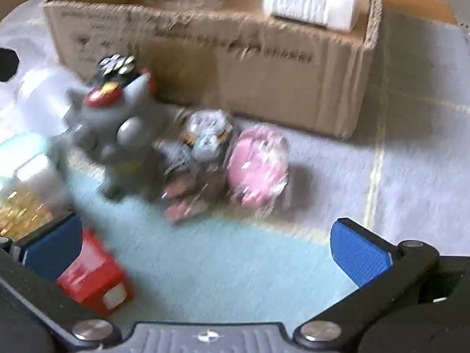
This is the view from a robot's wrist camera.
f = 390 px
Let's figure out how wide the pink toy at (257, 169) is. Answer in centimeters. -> ~3.5 centimeters.
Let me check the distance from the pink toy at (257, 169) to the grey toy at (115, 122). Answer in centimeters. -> ~8.3 centimeters.
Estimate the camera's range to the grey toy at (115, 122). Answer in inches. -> ~7.9 inches.
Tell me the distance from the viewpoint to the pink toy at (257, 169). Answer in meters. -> ~0.217 meters.
